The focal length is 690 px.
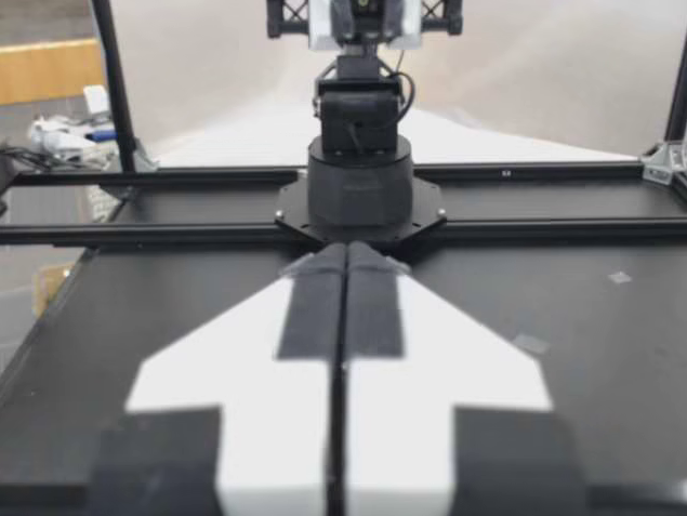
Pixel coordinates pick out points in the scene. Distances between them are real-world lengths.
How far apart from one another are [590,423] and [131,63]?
0.728 metres

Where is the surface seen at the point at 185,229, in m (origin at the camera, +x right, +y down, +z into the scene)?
(-0.186, -0.033, 0.812)

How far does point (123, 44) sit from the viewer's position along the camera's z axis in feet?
2.989

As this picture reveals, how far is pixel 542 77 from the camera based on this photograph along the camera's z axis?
1023 millimetres

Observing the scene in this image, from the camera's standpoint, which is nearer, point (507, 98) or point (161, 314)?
point (161, 314)

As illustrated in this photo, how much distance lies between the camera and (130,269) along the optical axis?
0.758 meters

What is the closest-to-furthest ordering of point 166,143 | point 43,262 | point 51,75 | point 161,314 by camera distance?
point 161,314 → point 43,262 → point 166,143 → point 51,75

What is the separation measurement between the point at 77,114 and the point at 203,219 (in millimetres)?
3265

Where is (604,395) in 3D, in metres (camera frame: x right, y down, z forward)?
(0.217, 0.115, 0.574)

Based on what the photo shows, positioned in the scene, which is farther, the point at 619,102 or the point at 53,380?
the point at 619,102

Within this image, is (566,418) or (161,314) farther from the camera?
(161,314)

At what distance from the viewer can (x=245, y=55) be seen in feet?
3.245

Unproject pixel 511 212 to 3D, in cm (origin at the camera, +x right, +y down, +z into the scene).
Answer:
(21.5, -5.8, 88.6)

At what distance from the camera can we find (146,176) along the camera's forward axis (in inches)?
37.97

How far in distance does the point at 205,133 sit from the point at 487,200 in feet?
1.389

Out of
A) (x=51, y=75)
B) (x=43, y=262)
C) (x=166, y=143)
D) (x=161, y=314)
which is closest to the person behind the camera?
(x=161, y=314)

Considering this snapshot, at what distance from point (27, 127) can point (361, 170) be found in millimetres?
3292

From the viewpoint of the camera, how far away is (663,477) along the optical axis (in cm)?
49.4

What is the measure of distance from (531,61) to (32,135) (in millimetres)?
2851

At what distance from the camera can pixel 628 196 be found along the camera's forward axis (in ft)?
3.043

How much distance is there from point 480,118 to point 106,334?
0.678 metres

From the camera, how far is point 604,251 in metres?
0.794

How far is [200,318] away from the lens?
0.671 metres
